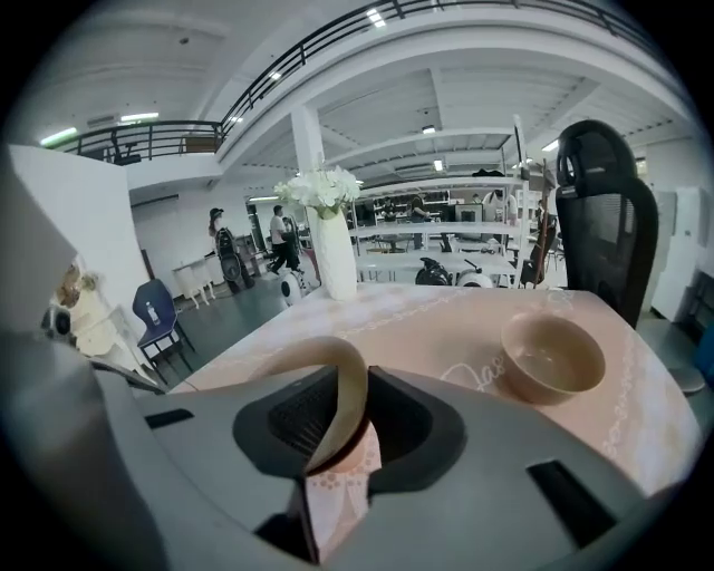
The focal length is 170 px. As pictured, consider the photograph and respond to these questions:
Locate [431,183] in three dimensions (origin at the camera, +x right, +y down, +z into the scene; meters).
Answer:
(0.669, -0.875, 1.278)

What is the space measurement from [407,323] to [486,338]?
11.8cm

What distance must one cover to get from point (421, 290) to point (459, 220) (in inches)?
83.35

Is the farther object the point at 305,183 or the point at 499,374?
the point at 305,183

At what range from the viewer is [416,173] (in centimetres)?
434.4

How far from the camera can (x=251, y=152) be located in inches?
88.93

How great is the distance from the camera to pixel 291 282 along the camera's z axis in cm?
176.1

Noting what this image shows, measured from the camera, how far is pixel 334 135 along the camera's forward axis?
8.430ft

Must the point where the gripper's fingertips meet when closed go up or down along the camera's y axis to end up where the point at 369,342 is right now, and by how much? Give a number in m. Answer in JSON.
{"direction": "down", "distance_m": 0.032}

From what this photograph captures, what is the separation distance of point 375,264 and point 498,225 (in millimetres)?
1427

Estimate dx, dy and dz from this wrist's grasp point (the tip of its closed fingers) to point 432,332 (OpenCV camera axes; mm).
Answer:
(119, 19, 119)

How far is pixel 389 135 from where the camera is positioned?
2.766 m

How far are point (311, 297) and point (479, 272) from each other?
133.1 cm

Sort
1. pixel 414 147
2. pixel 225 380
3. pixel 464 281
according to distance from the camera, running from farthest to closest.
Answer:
1. pixel 414 147
2. pixel 464 281
3. pixel 225 380

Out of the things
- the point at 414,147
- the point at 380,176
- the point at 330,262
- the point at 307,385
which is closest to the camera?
the point at 307,385

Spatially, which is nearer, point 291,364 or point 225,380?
point 291,364

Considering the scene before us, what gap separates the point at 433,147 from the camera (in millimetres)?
1375

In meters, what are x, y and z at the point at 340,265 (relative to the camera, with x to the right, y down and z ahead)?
(-0.029, -0.034, 0.340)

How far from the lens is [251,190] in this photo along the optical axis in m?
3.893

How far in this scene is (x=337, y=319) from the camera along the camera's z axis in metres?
0.301

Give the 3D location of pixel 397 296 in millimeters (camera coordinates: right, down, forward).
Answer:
(90, 28, 349)

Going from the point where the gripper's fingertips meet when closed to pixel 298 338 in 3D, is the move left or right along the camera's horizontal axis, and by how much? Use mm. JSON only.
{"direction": "left", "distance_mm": 86}

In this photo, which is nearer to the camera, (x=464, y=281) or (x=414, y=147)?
(x=464, y=281)

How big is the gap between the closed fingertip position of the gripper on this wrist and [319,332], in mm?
174

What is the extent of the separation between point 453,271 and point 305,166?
1.918m

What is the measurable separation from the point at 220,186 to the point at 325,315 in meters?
5.156

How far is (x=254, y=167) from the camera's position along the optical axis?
3173 mm
